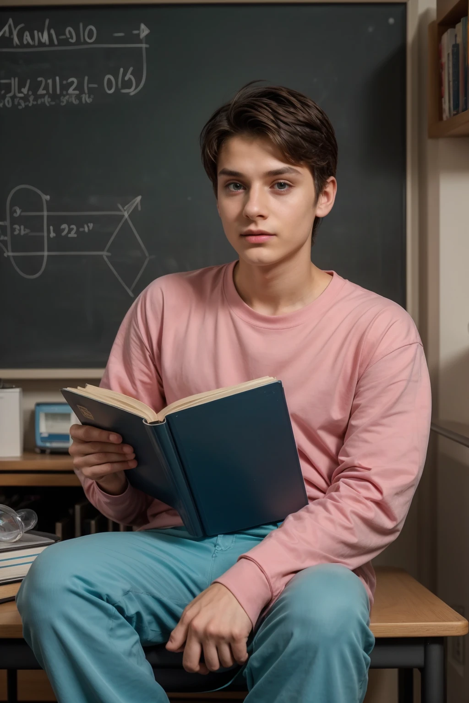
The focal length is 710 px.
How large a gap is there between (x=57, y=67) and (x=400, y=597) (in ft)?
5.53

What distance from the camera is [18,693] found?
194 cm

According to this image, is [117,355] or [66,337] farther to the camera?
[66,337]

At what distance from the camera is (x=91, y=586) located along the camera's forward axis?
1.06 meters

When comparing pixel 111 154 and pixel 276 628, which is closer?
pixel 276 628

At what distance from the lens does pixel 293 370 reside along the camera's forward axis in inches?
52.8

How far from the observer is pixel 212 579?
1198 millimetres

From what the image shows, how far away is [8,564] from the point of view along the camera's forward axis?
1354mm

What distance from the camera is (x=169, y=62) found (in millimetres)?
2041

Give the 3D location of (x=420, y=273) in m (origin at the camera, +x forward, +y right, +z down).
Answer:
(2.04, 0.53, -0.22)

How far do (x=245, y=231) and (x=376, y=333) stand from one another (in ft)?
1.01

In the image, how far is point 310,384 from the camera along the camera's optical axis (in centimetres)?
133

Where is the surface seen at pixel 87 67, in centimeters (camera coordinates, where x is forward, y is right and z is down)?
(205, -42, -82)

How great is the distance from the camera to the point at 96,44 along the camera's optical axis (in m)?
2.04

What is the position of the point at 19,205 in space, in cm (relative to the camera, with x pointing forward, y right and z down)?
(207, -63, -43)

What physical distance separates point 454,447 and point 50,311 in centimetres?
119

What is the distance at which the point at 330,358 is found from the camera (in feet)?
4.36

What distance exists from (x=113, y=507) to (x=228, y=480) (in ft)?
1.02

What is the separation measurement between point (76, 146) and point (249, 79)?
21.1 inches

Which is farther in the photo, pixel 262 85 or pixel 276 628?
pixel 262 85

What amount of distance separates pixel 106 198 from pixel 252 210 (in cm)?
90

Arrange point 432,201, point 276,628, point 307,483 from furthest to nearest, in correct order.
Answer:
point 432,201, point 307,483, point 276,628

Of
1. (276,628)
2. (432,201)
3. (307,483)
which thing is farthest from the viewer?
(432,201)
